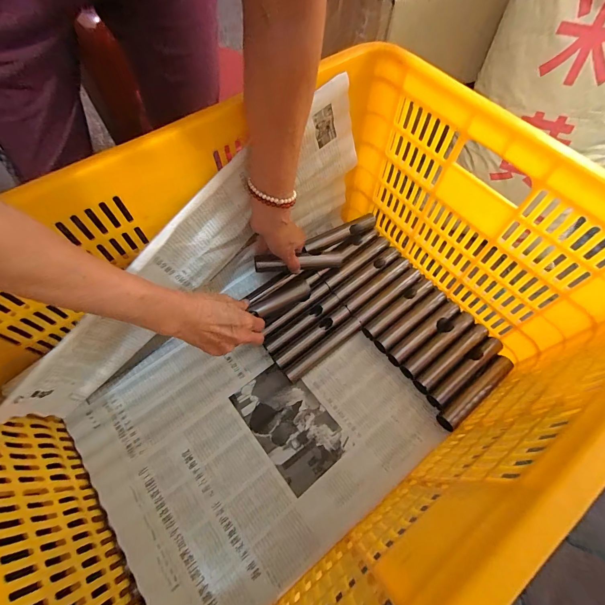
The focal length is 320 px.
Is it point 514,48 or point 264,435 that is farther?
point 514,48

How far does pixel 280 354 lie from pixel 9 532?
12.60 inches

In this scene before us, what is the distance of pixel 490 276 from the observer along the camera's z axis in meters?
0.431

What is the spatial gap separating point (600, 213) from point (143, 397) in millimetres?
568

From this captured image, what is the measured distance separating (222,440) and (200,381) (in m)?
0.089

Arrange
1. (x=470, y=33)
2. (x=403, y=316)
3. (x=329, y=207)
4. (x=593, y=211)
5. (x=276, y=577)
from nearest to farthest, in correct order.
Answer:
(x=593, y=211)
(x=276, y=577)
(x=403, y=316)
(x=329, y=207)
(x=470, y=33)

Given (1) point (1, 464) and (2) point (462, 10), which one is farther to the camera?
(2) point (462, 10)

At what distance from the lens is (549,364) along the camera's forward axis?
0.383 metres

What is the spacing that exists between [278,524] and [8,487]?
280 mm

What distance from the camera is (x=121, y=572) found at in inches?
14.33

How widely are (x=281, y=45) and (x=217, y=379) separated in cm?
40.4

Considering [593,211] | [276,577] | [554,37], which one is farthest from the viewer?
[554,37]

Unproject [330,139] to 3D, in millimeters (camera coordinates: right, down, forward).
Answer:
(38, -218, 432)

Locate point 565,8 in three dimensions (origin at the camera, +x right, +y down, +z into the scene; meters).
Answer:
(0.513, -0.573, 0.628)

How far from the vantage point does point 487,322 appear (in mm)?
483

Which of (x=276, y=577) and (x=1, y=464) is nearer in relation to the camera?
(x=1, y=464)

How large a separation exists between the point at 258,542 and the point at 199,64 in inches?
24.31

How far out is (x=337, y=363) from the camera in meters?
0.490

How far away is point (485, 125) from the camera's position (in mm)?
332

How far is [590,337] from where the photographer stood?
1.129 feet

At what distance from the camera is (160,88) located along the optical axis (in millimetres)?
433

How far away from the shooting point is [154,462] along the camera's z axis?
1.397 feet

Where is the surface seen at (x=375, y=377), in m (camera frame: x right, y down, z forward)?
(0.109, 0.111, 0.481)
